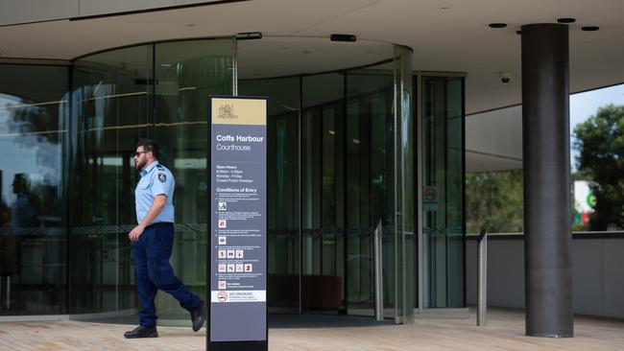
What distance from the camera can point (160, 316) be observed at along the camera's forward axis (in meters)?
12.6

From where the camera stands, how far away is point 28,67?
552 inches

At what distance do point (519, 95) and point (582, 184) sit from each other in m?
45.8

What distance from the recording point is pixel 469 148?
77.6 feet

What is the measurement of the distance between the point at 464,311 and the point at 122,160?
4.87 m

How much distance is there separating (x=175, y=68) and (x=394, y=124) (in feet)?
8.47

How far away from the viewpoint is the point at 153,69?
42.1 ft

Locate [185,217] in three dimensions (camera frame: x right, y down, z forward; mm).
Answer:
(-1372, 454, 12648)

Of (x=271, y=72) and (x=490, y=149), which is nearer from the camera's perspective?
(x=271, y=72)

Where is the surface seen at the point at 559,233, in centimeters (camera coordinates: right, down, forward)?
(248, 58, 1170)

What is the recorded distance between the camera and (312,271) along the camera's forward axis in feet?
49.8

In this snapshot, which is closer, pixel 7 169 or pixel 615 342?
pixel 615 342

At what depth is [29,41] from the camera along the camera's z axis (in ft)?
42.1

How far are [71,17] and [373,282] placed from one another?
4837mm

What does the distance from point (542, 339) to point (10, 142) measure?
6.77 metres

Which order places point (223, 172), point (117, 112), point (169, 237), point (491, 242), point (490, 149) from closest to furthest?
point (223, 172)
point (169, 237)
point (117, 112)
point (491, 242)
point (490, 149)

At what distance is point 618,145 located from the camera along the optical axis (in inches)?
2276

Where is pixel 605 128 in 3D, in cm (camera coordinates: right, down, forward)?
(1500, -238, 5950)

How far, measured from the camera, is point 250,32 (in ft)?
40.5

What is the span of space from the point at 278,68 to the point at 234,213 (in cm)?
597

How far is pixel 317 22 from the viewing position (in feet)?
38.5

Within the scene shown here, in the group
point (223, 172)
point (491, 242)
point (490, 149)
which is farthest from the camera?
point (490, 149)

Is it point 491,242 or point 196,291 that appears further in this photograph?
point 491,242
